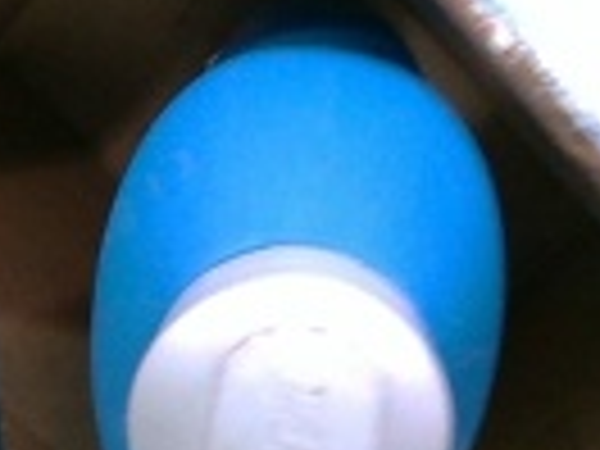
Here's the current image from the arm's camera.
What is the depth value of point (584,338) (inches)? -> About 9.3 inches.
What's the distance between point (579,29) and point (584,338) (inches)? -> About 3.6 inches.
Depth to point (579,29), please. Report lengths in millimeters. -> About 277 millimeters.
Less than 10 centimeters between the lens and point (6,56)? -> No.
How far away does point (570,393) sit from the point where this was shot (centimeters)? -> About 22.3 centimeters.
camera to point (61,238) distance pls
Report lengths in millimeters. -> About 224 millimeters.
